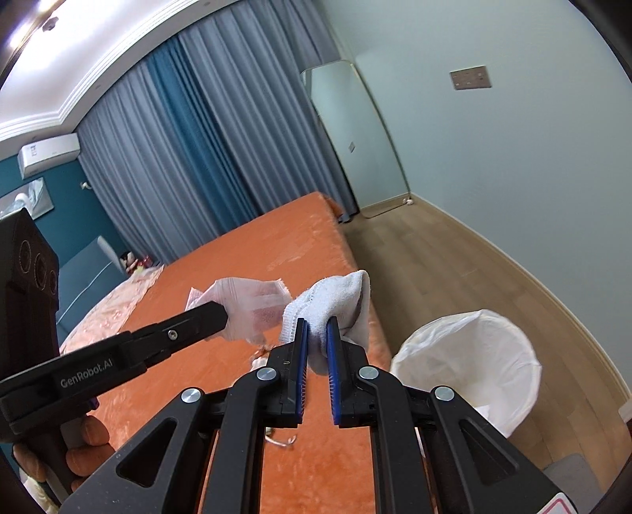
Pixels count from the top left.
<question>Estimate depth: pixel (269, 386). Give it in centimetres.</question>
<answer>7 cm</answer>
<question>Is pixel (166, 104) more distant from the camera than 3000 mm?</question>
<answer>no</answer>
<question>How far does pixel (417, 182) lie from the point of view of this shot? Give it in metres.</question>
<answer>1.74 m</answer>
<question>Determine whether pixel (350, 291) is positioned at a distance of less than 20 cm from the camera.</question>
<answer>yes</answer>
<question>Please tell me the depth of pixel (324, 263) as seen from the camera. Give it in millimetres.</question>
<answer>780 mm</answer>
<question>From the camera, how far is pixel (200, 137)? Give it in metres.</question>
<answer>1.64 m</answer>
